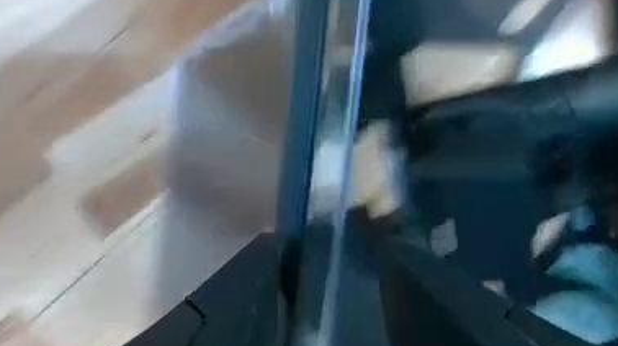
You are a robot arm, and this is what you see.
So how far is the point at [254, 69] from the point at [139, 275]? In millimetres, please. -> roughly 111 mm
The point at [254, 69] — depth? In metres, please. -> roughly 0.261 m
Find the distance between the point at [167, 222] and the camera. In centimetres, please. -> roughly 23.6 cm
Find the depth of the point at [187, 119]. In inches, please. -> roughly 9.3 in
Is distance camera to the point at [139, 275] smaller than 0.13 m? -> no
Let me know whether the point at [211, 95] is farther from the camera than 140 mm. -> yes
